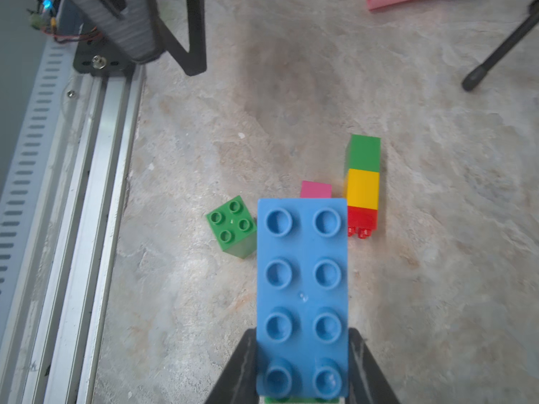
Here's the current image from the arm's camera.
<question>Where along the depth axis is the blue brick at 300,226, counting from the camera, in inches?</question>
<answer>Approximately 3.4 inches</answer>
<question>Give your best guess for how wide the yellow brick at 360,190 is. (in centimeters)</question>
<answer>Approximately 3.6 centimeters</answer>
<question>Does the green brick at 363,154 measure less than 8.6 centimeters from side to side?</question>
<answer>Yes</answer>
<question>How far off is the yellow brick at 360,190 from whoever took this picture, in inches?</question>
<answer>Approximately 10.0 inches</answer>
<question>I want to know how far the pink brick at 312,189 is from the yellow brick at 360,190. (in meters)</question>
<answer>Approximately 0.050 meters</answer>
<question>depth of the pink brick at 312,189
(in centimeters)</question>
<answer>Approximately 25.5 centimeters</answer>
